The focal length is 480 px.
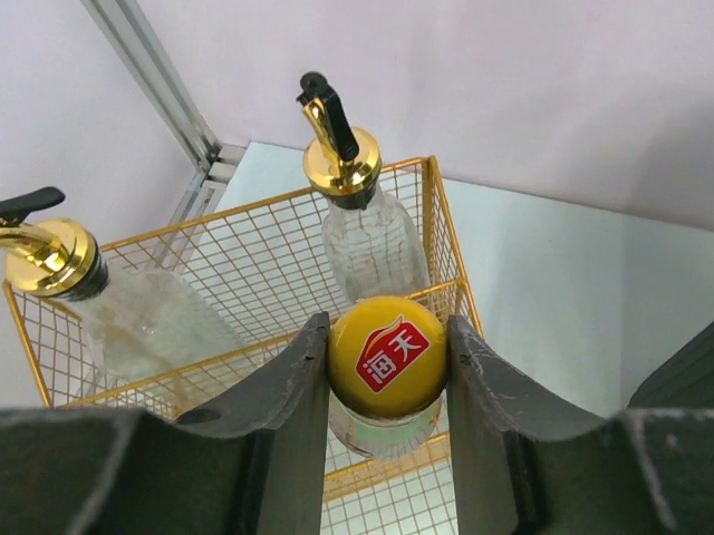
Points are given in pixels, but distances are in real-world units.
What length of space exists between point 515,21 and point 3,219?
35.6 cm

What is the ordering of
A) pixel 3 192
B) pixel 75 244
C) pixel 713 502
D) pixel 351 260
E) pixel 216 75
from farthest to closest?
pixel 216 75 → pixel 3 192 → pixel 351 260 → pixel 75 244 → pixel 713 502

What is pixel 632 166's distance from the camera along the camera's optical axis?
1.497ft

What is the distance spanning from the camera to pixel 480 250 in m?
0.520

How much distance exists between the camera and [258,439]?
2.60 inches

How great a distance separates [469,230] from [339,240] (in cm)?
30.4

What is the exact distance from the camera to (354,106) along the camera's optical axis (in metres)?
0.510

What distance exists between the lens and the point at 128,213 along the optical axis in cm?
57.5

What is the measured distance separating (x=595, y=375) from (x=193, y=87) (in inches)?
20.97

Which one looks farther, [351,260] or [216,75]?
[216,75]

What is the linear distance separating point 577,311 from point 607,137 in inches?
6.83

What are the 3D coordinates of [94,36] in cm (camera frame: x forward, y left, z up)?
(47.3, 24.7, 21.9)

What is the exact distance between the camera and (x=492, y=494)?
0.079 metres

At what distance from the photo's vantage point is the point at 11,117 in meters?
0.420

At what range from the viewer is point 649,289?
0.472m

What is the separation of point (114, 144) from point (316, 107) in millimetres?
427

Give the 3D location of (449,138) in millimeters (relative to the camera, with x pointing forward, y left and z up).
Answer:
(507, -99, 138)

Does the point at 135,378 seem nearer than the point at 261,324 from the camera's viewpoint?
Yes

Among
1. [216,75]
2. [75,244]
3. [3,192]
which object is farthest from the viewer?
[216,75]

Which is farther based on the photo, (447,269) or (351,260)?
(447,269)

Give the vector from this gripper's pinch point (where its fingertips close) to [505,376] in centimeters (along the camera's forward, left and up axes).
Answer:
(-5.5, -1.8, -0.2)

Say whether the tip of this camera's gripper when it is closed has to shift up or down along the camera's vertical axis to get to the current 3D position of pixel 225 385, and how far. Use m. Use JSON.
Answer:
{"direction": "down", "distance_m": 0.058}

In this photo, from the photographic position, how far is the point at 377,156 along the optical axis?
216 mm

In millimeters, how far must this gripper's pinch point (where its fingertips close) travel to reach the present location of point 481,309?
362

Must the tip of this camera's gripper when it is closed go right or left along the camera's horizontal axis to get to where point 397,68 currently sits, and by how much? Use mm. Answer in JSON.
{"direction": "right", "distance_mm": 27}

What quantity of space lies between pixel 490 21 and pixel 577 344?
0.307m

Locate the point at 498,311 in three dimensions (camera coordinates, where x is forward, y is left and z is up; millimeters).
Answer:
(485, -146, -46)
